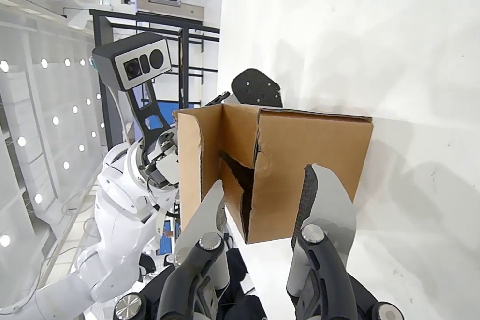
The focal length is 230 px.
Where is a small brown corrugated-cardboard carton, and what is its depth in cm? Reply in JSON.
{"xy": [256, 149], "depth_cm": 12.2}
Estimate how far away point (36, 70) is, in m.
3.97
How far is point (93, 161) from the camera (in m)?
5.43
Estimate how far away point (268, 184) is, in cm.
13.1
